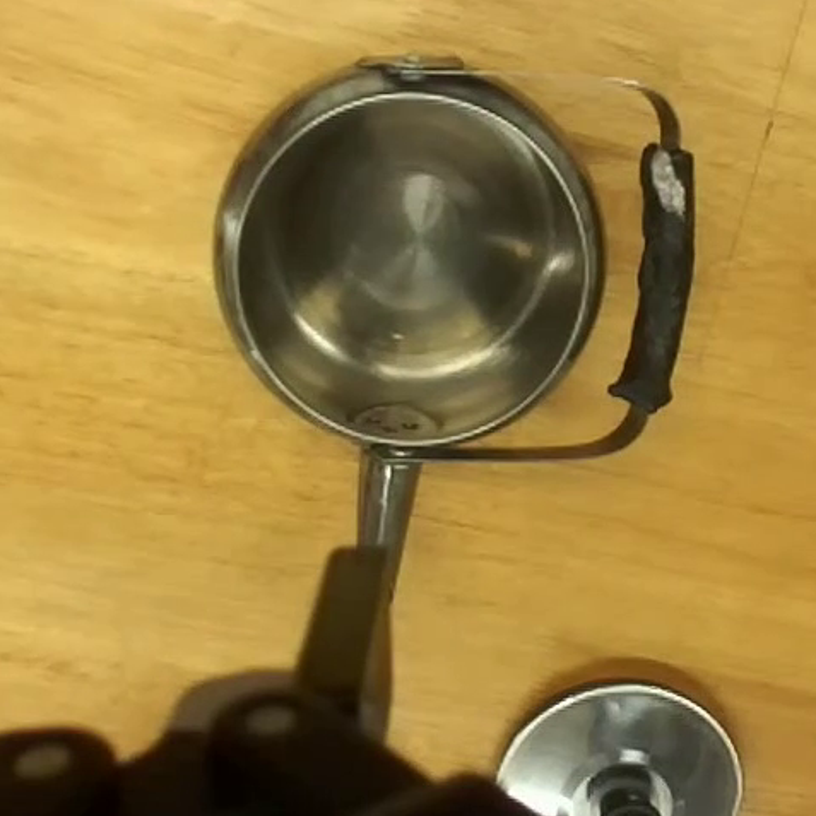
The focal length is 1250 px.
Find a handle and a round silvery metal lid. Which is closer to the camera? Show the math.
Handle: pixel (668, 166), depth ≈ 34.3 cm
Round silvery metal lid: pixel (621, 760), depth ≈ 47.2 cm
Compare the depths: 34.3 < 47.2
Answer: handle
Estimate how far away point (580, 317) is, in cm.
35.6
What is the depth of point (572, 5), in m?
0.389
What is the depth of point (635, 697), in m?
0.465
